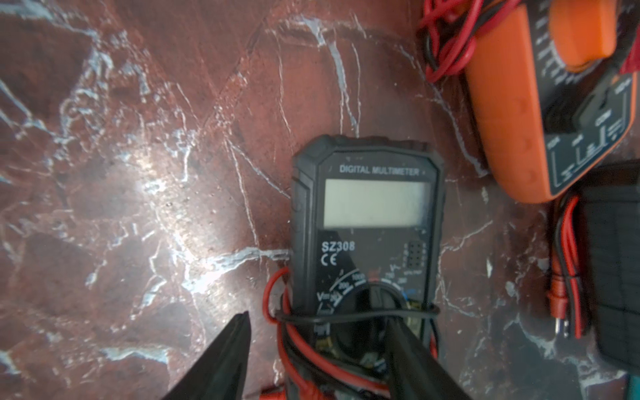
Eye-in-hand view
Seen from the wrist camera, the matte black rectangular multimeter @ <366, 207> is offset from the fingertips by 20 mm right.
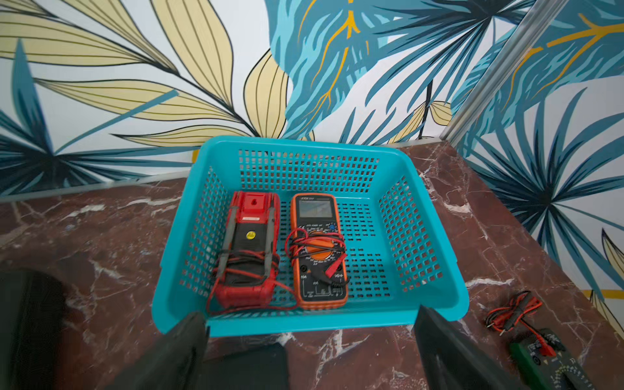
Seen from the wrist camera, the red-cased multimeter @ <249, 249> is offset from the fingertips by 86 mm left.
